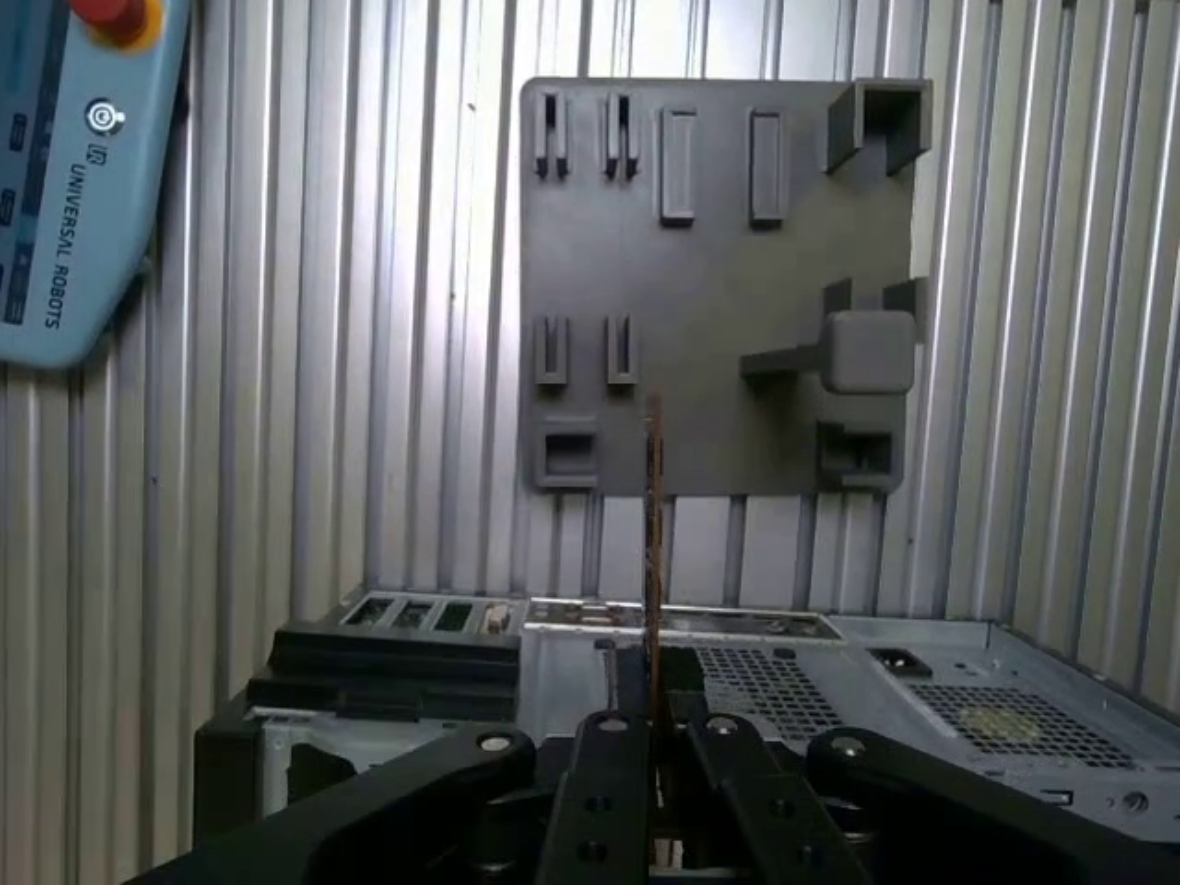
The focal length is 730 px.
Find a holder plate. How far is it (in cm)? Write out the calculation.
Location: (719, 275)
Endpoints: (724, 82), (724, 495)
Size in the image = 495 - 82 = 413 px
Real size ≈ 21.4 cm
Depth = focal length × real size / size in the image = 730 × 21.4 / 413 = 37.8 cm
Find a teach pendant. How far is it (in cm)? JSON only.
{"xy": [76, 168], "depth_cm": 34.1}
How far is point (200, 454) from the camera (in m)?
0.384
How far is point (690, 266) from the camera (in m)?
0.380
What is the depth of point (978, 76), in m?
0.385
